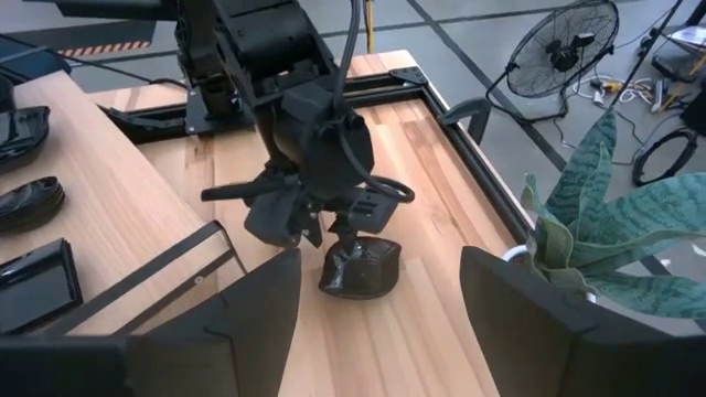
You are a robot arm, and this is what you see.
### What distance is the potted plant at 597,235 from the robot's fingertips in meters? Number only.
0.277

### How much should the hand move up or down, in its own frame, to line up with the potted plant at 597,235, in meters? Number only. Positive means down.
0.077

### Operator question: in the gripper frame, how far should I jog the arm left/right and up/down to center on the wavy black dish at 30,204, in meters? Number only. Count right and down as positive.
-0.279, 0.051

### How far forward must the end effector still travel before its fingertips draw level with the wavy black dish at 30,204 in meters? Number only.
0.180

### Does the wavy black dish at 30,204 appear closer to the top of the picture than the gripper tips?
yes

